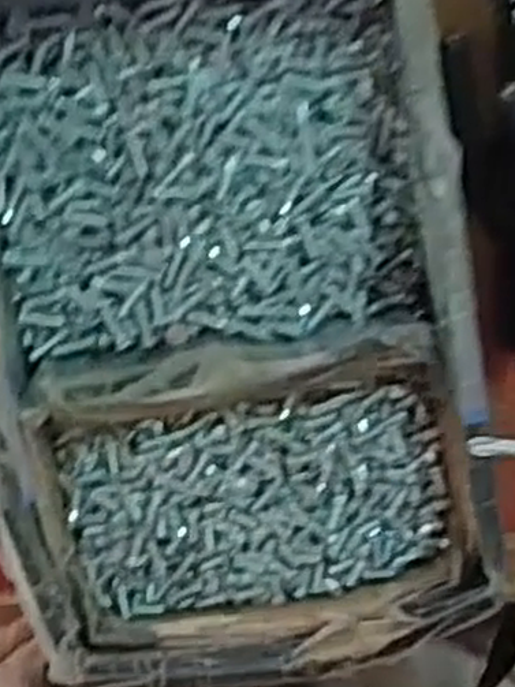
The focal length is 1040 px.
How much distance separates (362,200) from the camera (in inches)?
16.05

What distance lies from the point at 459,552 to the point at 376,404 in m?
0.065

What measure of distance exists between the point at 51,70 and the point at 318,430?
164 mm

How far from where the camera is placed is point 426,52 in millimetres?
388

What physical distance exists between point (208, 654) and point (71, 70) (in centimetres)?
21.9

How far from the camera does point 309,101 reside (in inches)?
16.14

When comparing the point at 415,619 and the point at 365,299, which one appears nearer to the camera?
the point at 415,619

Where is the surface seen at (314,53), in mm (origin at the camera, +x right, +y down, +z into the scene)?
(22, -109, 412)

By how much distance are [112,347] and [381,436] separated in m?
0.107

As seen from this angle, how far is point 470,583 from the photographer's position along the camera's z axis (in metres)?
0.374

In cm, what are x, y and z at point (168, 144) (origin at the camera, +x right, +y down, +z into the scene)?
(-3.3, -7.3, 40.5)

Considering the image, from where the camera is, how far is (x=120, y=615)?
1.275 ft

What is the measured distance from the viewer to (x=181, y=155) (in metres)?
0.405

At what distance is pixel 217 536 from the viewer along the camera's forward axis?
1.283 feet

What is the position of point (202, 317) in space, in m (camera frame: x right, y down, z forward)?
(-0.020, -0.009, 0.399)

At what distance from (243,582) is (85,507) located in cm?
6.6

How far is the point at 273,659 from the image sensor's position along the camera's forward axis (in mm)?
364

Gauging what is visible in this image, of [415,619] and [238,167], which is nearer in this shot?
[415,619]

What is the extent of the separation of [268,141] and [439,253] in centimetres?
7.9

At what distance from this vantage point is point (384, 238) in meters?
0.416

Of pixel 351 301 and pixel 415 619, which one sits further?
pixel 351 301
